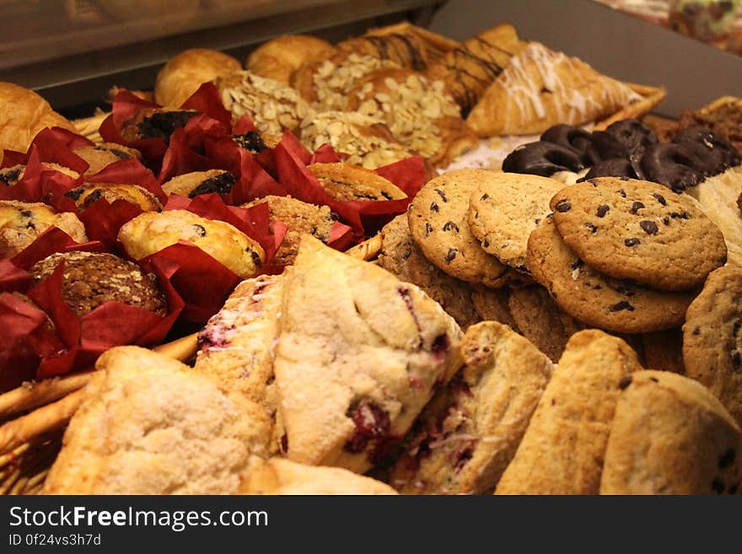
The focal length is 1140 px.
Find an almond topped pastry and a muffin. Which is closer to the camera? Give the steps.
Almond topped pastry: pixel (416, 114), depth: about 96.9 cm
Muffin: pixel (196, 233), depth: about 64.3 cm
Comparison: 64.3 < 96.9
Answer: muffin
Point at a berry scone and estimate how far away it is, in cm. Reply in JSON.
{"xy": [355, 358], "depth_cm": 53.0}
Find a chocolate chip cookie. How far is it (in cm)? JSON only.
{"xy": [638, 233], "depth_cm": 59.6}
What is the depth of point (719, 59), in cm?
107.5
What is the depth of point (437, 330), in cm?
53.1
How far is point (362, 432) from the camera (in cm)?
52.2
